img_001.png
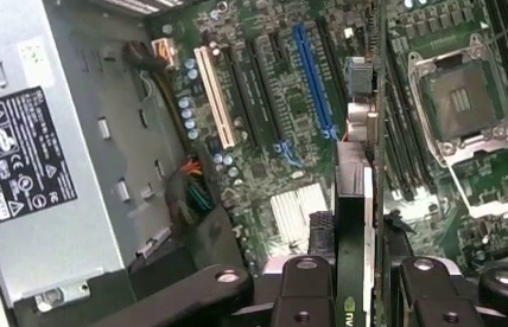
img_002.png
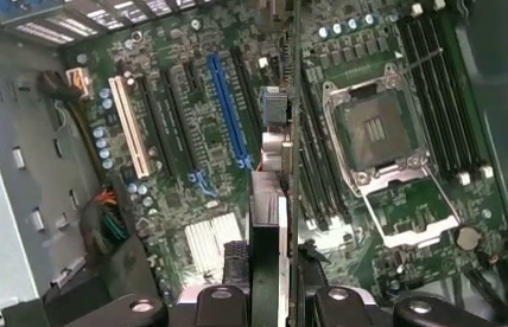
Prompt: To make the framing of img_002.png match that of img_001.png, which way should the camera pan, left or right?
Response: Left.

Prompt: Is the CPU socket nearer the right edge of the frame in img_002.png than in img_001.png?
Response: No.

